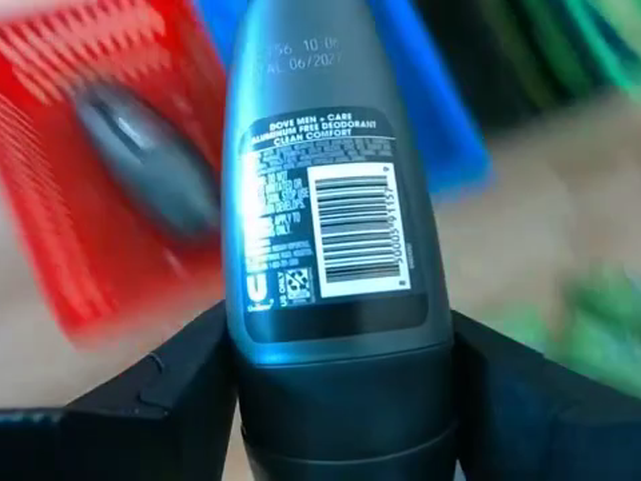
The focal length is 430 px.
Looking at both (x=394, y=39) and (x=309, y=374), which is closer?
(x=309, y=374)

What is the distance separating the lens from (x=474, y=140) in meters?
0.24

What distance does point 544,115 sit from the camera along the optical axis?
1.019ft

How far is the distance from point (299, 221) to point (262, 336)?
0.072 ft

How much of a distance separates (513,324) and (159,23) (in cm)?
29.0

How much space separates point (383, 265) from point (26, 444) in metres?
0.06

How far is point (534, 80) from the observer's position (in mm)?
307

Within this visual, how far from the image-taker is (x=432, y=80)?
24.6 cm

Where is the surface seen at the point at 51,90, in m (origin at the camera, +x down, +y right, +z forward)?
(-0.083, -0.148, 0.228)

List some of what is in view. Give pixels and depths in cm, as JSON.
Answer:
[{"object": "dark grey Dove bottle", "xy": [329, 213], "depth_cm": 8.0}]

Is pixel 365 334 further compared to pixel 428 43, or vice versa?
pixel 428 43

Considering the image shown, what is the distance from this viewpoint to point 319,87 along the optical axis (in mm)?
86

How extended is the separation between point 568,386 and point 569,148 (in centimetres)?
32.3

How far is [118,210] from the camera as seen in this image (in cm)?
23.3

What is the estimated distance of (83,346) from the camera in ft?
0.72

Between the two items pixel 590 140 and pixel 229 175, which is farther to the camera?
pixel 590 140

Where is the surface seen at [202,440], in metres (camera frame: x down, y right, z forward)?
(0.034, -0.020, 0.071)

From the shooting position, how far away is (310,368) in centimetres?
7.6
